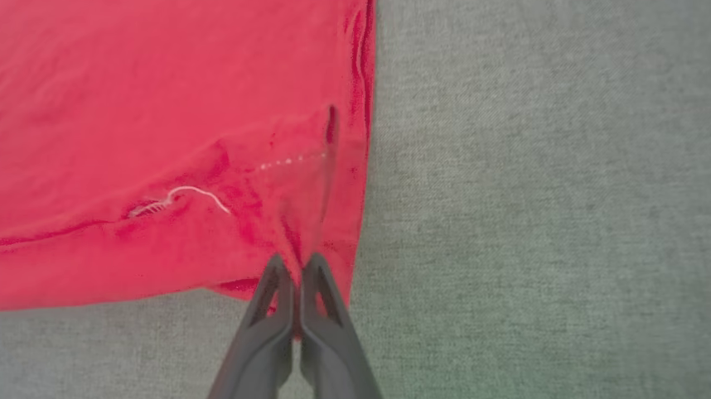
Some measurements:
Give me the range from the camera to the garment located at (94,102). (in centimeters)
20.9 centimeters.
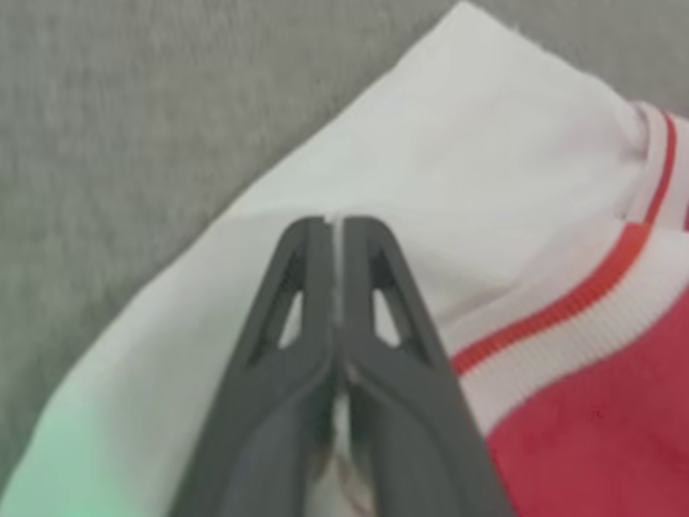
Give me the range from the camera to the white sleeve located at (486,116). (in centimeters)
15.5 centimeters.
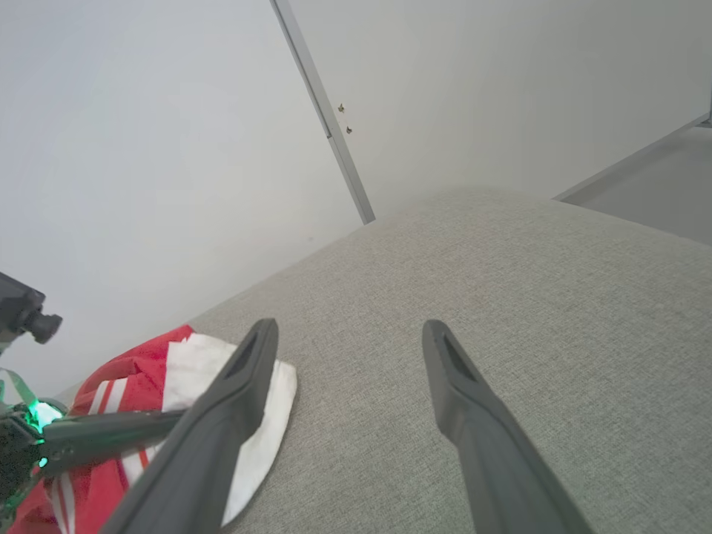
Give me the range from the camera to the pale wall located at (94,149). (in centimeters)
48.1 centimeters.
